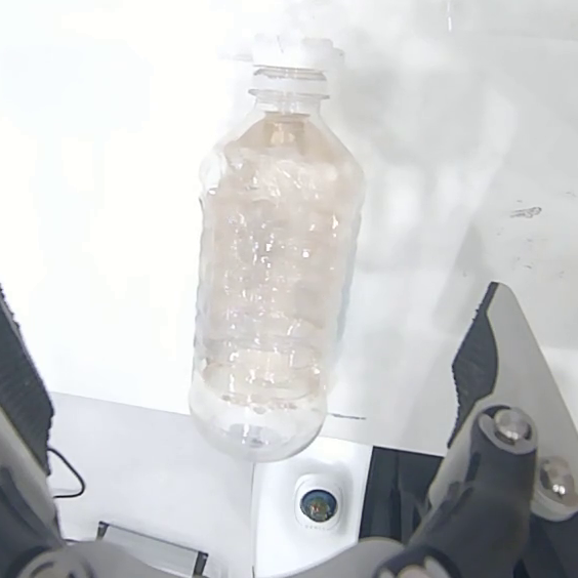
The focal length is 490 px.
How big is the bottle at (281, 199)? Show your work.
Real size: about 17.3 cm
Edge pixels: (268, 460), (289, 46)
Size in pixels = sqrt((289 - 268)^2 + (460 - 46)^2) = 415 px
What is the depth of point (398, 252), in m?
0.24
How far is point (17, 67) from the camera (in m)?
0.23
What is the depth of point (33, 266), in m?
0.28
